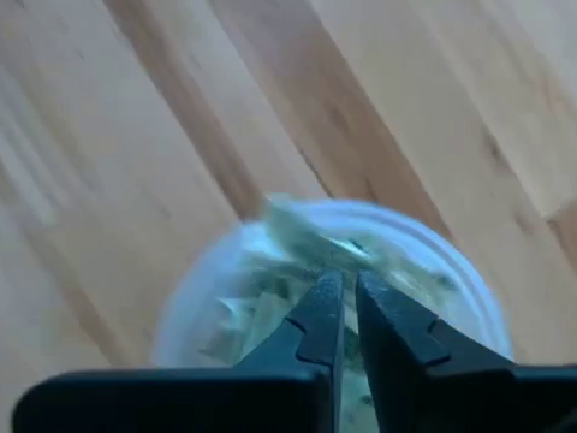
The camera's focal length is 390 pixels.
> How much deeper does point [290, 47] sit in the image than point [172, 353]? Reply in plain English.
From the camera, point [290, 47] is more distant than point [172, 353] by 7.6cm.
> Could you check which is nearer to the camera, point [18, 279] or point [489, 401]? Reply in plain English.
In the comparison between point [18, 279] and point [489, 401], the closer to the camera is point [489, 401].
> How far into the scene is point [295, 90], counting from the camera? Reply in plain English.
Point [295, 90] has a depth from the camera of 19.6cm.
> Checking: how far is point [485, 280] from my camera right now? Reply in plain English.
The camera sees point [485, 280] at a depth of 19.2cm.
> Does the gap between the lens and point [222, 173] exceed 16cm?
yep
